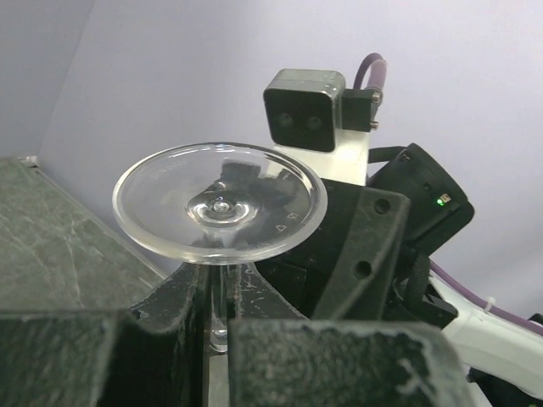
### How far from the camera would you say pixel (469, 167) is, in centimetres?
About 59.5 cm

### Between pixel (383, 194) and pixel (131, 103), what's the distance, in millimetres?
About 657 mm

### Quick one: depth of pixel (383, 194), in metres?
About 0.180 m

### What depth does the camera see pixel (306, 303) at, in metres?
About 0.198 m

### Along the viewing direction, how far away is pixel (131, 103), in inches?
About 27.9 in

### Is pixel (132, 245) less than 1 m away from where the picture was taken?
Yes

